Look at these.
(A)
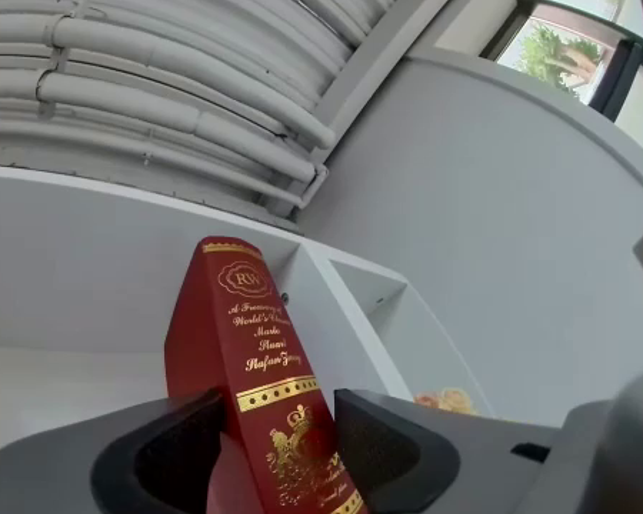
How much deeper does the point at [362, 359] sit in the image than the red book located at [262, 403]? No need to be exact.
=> Just about 8 centimetres.
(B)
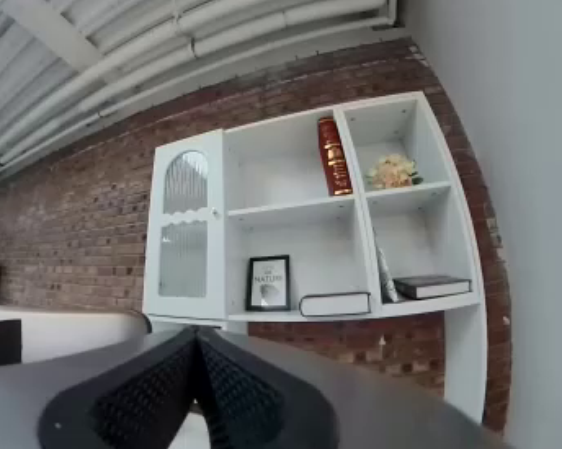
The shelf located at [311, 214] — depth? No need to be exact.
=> It's 82 centimetres away.
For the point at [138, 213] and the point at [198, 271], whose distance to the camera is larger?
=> The point at [138, 213] sits farther back.
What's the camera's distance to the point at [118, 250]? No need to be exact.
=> Close to 115 centimetres.
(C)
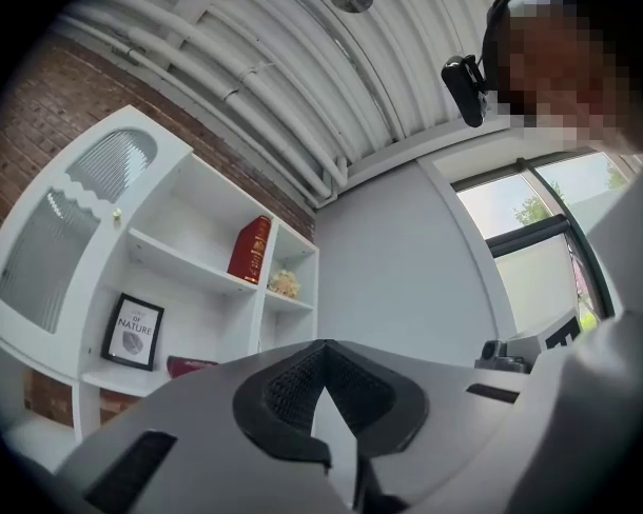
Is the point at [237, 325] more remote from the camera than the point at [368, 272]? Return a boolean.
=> False
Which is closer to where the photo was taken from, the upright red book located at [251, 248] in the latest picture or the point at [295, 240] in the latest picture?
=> The upright red book located at [251, 248] in the latest picture is nearer the lens.
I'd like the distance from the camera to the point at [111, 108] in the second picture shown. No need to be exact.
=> It's about 128 centimetres away.
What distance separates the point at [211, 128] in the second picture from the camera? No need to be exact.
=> The point at [211, 128] in the second picture sits about 125 centimetres away.
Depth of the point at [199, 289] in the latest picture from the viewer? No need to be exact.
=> About 50 centimetres from the camera.
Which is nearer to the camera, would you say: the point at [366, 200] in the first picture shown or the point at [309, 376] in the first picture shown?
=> The point at [309, 376] in the first picture shown is closer to the camera.
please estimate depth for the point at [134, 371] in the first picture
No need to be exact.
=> Somewhere near 19 centimetres.
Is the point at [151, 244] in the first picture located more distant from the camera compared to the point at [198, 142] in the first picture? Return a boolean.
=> False
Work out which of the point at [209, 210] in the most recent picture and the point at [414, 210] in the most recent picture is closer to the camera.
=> The nearer one is the point at [209, 210] in the most recent picture.
